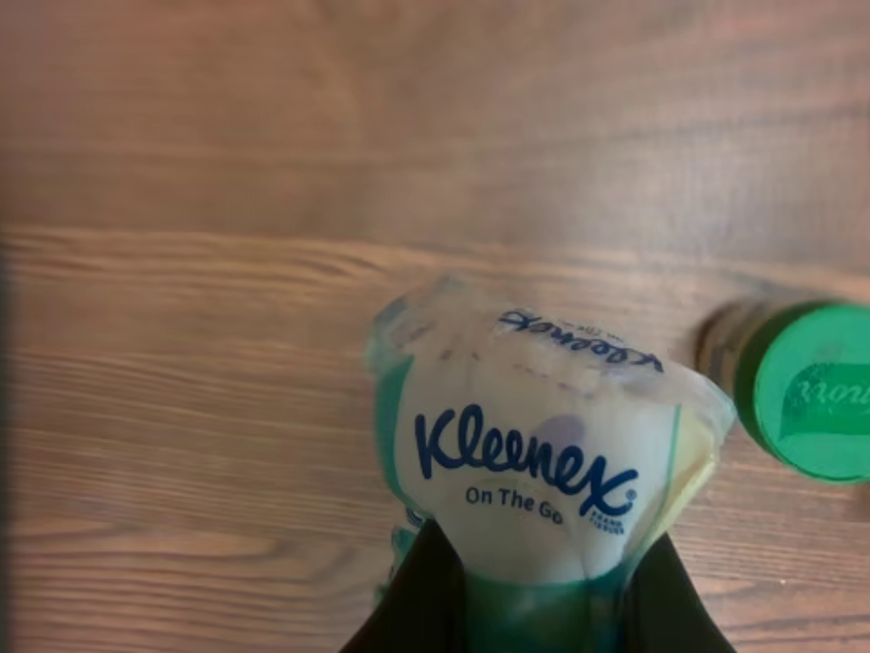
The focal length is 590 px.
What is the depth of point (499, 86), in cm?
29.3
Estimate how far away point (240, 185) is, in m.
0.305
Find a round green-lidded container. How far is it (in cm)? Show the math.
Position in the image: (823, 370)
Edge pixels: (819, 302), (819, 479)
Span in pixels = 479 - 302 = 177 px
Real span ~ 6.5 cm
Distance from the camera = focal length * real span / span in pixels = 590 * 6.5 / 177 = 21.7 cm
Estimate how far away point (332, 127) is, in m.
0.299
